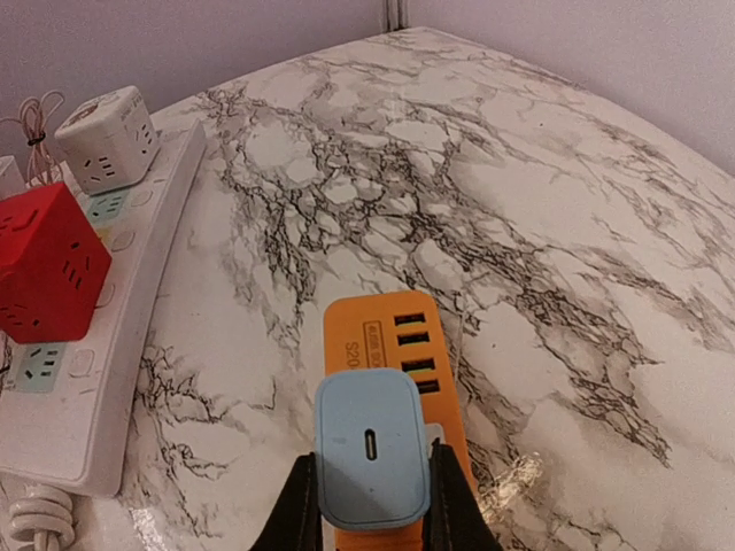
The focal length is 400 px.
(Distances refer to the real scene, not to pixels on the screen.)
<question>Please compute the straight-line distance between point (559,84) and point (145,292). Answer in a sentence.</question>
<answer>I get 46 cm.</answer>
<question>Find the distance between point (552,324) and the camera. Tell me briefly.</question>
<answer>Somewhere near 19 cm.</answer>
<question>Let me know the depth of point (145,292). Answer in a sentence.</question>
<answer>It's about 20 cm away.</answer>
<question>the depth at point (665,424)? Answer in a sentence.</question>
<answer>It's roughly 14 cm from the lens.</answer>
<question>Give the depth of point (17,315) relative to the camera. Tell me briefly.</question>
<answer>About 15 cm from the camera.</answer>
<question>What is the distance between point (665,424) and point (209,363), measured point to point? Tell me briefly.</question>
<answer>23 cm</answer>
